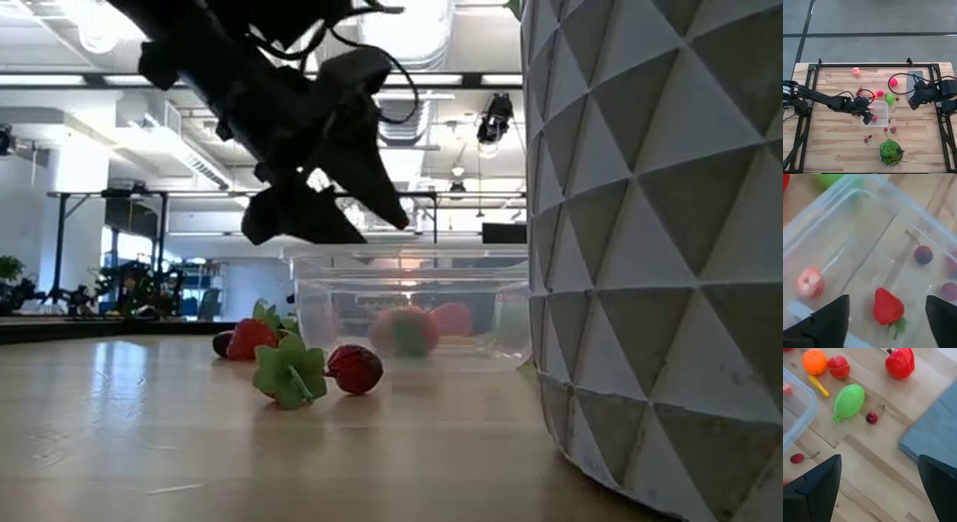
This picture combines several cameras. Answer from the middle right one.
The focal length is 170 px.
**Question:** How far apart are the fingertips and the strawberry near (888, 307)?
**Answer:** ~0.06 m

